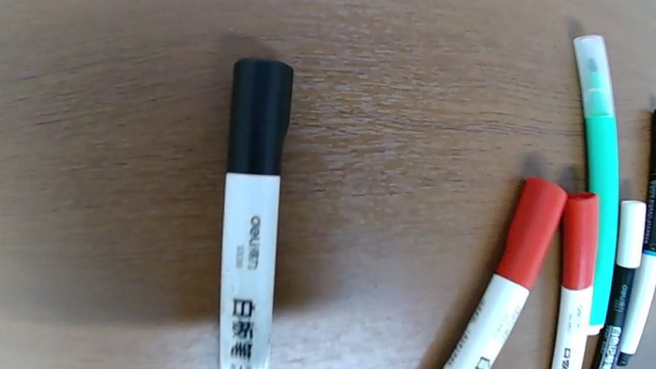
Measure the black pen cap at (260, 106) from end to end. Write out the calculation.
Physical size ≈ 3.0 cm
Edge pixels: (256, 173), (264, 59)
Size in the image = sqrt((264 - 256)^2 + (173 - 59)^2) = 114 px
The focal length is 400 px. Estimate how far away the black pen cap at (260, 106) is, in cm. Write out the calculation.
Distance = focal length * physical size / size in the image = 400 * 3.0 / 114 = 10.5 cm
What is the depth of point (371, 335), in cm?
12.5
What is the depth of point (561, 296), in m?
0.131
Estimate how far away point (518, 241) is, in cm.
11.9
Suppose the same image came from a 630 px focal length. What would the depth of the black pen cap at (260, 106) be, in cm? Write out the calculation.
Distance = focal length * physical size / size in the image = 630 * 3.0 / 114 = 16.6 cm
